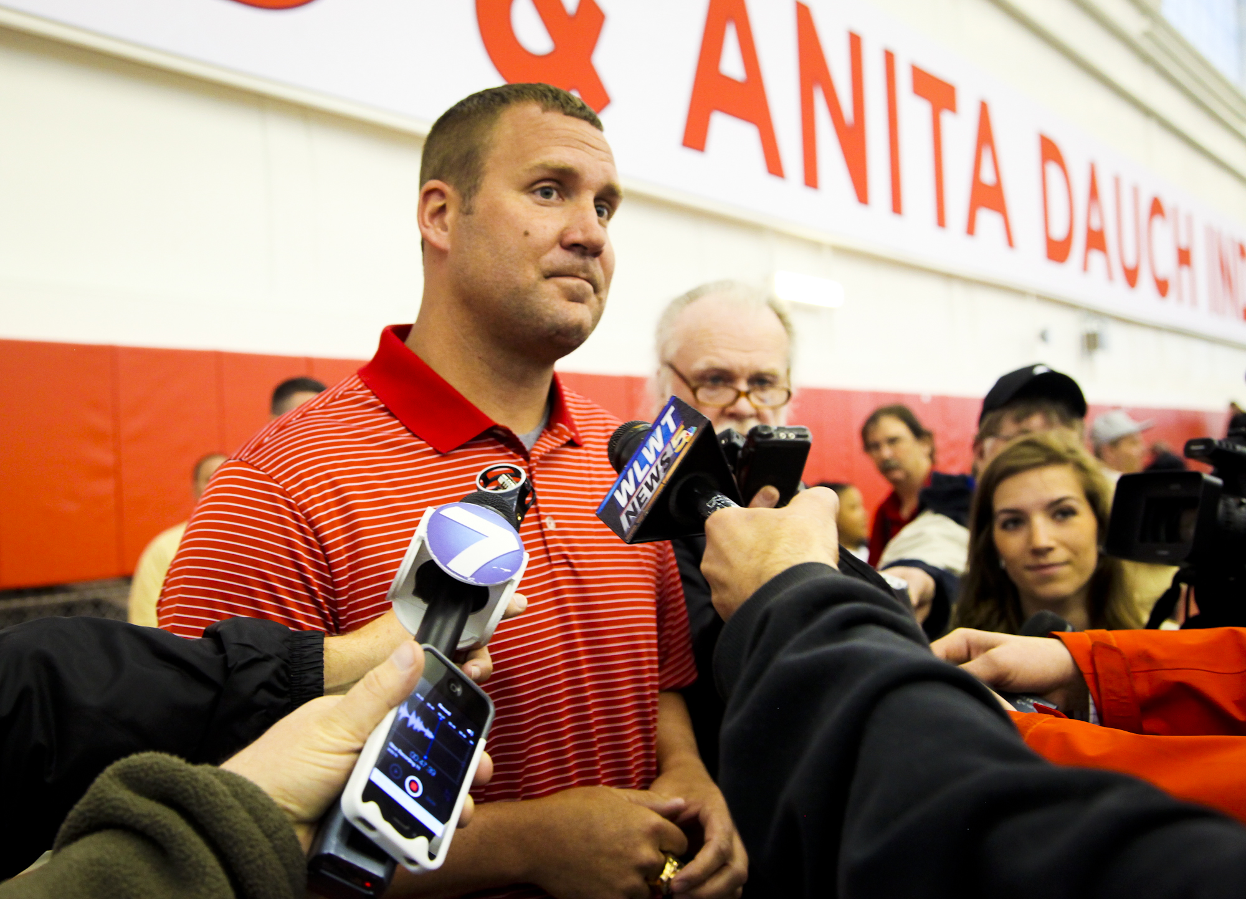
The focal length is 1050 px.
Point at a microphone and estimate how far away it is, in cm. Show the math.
Location: (463, 562)
Edges: (423, 642), (513, 465)
Size in the image = √((513 - 423)² + (642 - 465)²) = 199 px
Physical size ≈ 12.1 cm
Depth = focal length × physical size / size in the image = 1050 × 12.1 / 199 = 63.8 cm
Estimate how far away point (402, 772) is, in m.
0.55
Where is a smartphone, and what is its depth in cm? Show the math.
Location: (421, 767)
Edges: (389, 851), (456, 667)
Size in the image = √((456 - 389)² + (851 - 667)²) = 196 px
Physical size ≈ 10.5 cm
Depth = focal length × physical size / size in the image = 1050 × 10.5 / 196 = 56.2 cm
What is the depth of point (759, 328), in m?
1.51
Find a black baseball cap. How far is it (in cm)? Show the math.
Location: (1034, 389)
Edges: (987, 393), (1080, 389)
Size in the image = √((1080 - 987)² + (393 - 389)²) = 93 px
Physical size ≈ 17.3 cm
Depth = focal length × physical size / size in the image = 1050 × 17.3 / 93 = 195.3 cm
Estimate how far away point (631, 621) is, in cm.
103.1
